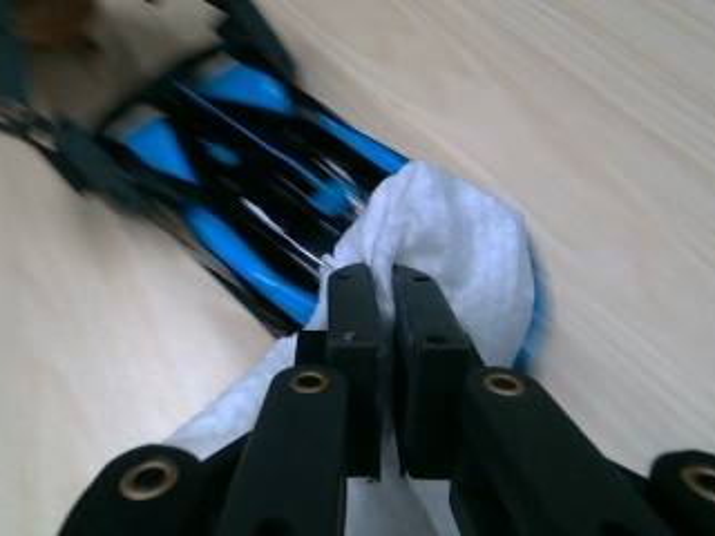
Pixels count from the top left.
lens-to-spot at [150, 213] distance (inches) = 5.8
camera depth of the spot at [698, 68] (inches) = 7.7
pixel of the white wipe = [459, 235]
